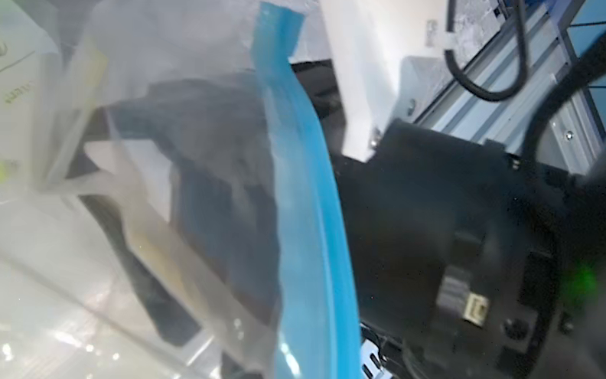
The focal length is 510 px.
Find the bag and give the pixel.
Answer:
[1, 321]

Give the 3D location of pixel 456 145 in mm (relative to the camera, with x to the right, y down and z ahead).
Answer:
(44, -12, 144)

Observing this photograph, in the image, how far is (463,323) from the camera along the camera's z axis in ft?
0.426

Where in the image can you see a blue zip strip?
(311, 265)

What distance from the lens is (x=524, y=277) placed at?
0.123 m

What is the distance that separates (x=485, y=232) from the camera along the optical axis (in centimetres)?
12.7

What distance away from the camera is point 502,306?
0.125m

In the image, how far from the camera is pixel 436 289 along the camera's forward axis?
5.15 inches

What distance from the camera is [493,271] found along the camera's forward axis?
0.125m

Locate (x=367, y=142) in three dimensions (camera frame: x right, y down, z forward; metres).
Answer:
(0.017, -0.012, 0.134)

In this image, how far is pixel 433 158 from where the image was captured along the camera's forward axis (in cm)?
13.8

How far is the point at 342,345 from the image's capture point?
0.285 ft

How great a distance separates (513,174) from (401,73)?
0.040 metres
